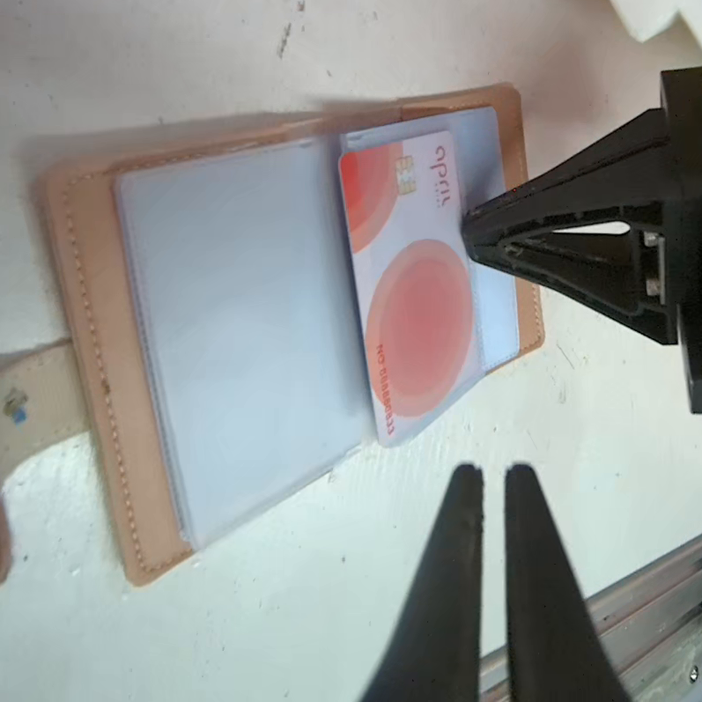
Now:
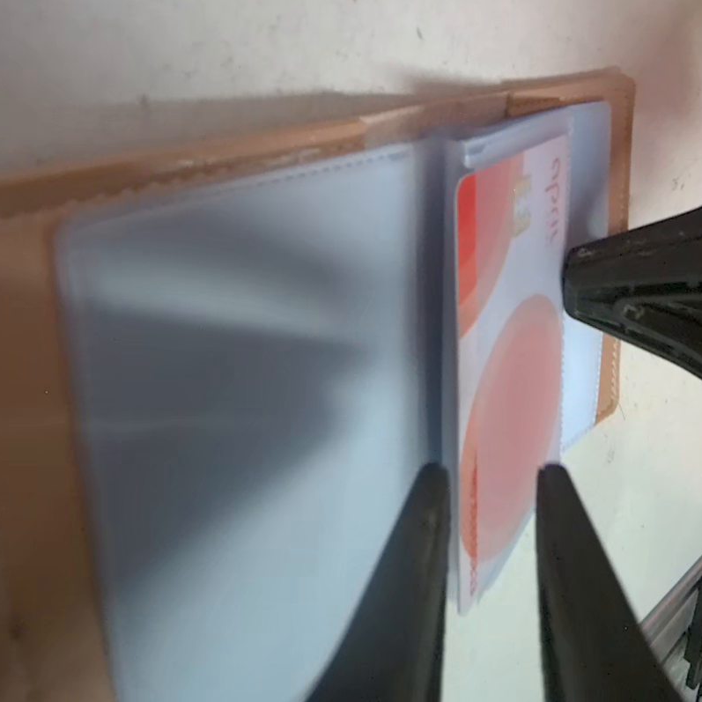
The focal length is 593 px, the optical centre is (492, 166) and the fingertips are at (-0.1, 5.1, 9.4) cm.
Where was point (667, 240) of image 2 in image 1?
[525, 194]
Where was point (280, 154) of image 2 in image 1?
[229, 145]
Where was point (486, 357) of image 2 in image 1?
[382, 271]
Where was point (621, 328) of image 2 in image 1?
[509, 265]
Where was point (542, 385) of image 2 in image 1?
[450, 306]
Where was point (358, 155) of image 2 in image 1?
[280, 145]
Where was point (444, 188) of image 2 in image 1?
[336, 163]
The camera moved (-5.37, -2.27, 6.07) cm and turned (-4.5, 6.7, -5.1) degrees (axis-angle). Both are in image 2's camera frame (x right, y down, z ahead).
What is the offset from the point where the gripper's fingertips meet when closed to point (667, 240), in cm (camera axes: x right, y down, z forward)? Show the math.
In image 1: (525, 194)
Lens distortion: small
Corrected for the turn = (525, 194) rotated by (4.5, -6.7, 5.1) degrees = (455, 147)
Disparity in x = 455 − 667 = -212 px
Pixels from centre = 455 − 492 = -37 px
Depth = (focal length × move right − pixels from centre × move ahead) / disparity = (593 × (-5.37) − (-37) × 6.07) / (-212) = (-3184.41 − (-224.59)) / (-212) = -2959.82 / (-212) = 14.0 cm
Right of the camera ≈ 4.1 cm
Down from the camera ≈ 1.6 cm
From the fingertips = (right, down, depth) − fingertips = (4.1, 1.6, 14.0) − (-0.1, 5.1, 9.4) = (4.2, -3.5, 4.6) cm
Between the fingers? no
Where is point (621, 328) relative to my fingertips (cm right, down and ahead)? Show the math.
In image 1: (509, 265)
Lens distortion: small
Corrected for the turn = (509, 265) rotated by (4.5, -6.7, 5.1) degrees = (433, 216)
Disparity in x = 433 − 621 = -188 px
Pixels from centre = 433 − 492 = -59 px
Depth = (focal length × move right − pixels from centre × move ahead) / disparity = (593 × (-5.37) − (-59) × 6.07) / (-188) = (-3184.41 − (-358.13)) / (-188) = -2826.28 / (-188) = 15.0 cm
Right of the camera ≈ 3.3 cm
Down from the camera ≈ 3.8 cm
From the fingertips = (right, down, depth) − fingertips = (3.3, 3.8, 15.0) − (-0.1, 5.1, 9.4) = (3.4, -1.3, 5.6) cm
Between the fingers? no
